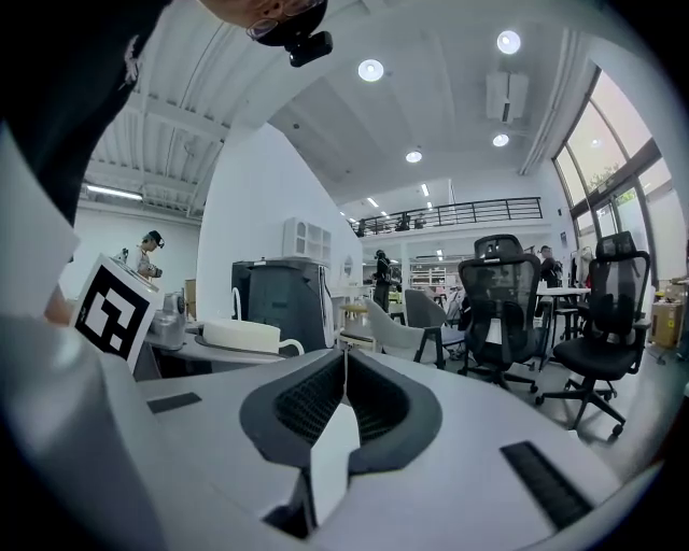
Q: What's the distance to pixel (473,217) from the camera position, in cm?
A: 447.7 cm
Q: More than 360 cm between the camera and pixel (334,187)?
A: Yes
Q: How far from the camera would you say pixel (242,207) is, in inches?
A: 50.0 in
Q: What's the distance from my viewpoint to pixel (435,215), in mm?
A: 5357 mm
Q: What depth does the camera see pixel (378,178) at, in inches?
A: 242.1 in
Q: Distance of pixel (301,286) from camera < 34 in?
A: No
